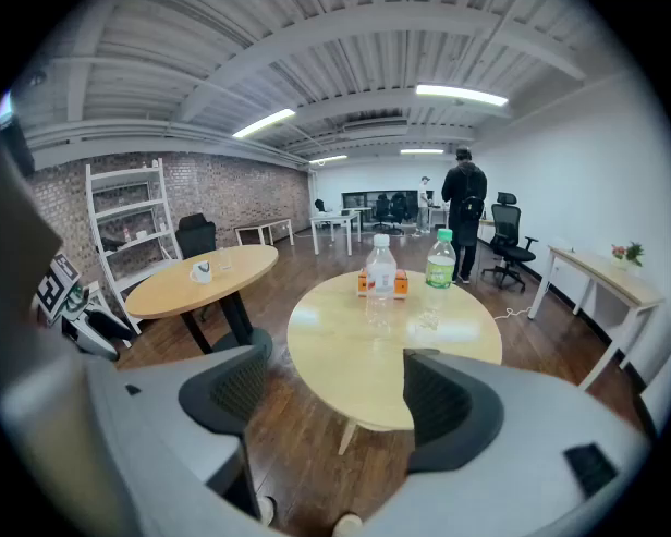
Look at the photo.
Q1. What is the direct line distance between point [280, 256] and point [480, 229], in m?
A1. 5.10

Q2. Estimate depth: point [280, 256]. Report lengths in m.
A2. 3.45

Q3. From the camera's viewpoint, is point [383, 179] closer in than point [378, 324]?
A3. No

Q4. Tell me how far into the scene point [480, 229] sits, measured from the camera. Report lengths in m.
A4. 3.46

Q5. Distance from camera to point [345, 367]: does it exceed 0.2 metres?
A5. Yes

